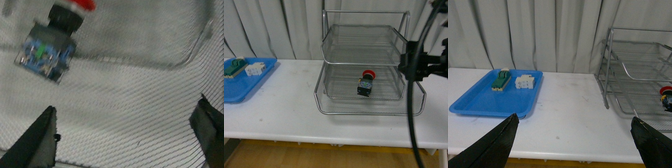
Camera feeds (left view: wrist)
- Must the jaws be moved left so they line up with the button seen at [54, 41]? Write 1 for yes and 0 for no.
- 1
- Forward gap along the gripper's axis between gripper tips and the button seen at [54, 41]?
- About 4 in
